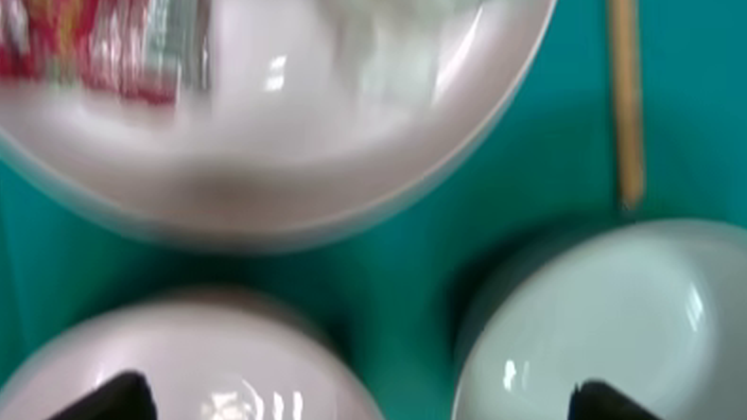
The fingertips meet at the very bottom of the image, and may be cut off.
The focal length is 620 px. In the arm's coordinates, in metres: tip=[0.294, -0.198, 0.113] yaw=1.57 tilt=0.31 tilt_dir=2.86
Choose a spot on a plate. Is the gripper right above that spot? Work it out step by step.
Plate: at (260, 169)
Going straight down, the gripper lands at: (331, 235)
Error right in the image ≈ -0.024 m
Error up in the image ≈ 0.023 m
Image right, in the arm's axes = (cos(yaw), sin(yaw)) = (cos(1.57), sin(1.57)) = (0.001, 1.000)
Image up, in the arm's axes = (-sin(yaw), cos(yaw)) = (-1.000, 0.001)
Move = error right · image right + error up · image up = -0.024 · (0.001, 1.000) + 0.023 · (-1.000, 0.001) = (-0.023, -0.024) m
New position = tip + move = (0.294, -0.198) + (-0.023, -0.024) = (0.271, -0.222) m
Distance to move = √((-0.023)² + (-0.024)²) = 0.033 m
Lined up (within 0.02 m)? 0.033 ≥ 0.02, so no
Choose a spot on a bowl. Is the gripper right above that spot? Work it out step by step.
Bowl: at (676, 311)
Going straight down, the gripper lands at: (331, 235)
Error right in the image ≈ 0.123 m
Error up in the image ≈ -0.027 m
Image right, in the arm's axes = (cos(yaw), sin(yaw)) = (cos(1.57), sin(1.57)) = (0.001, 1.000)
Image up, in the arm's axes = (-sin(yaw), cos(yaw)) = (-1.000, 0.001)
Move = error right · image right + error up · image up = 0.123 · (0.001, 1.000) + (-0.027) · (-1.000, 0.001) = (0.027, 0.123) m
New position = tip + move = (0.294, -0.198) + (0.027, 0.123) = (0.321, -0.075) m
Distance to move = √(0.027² + 0.123²) = 0.126 m
Lined up (within 0.02 m)? 0.126 ≥ 0.02, so no
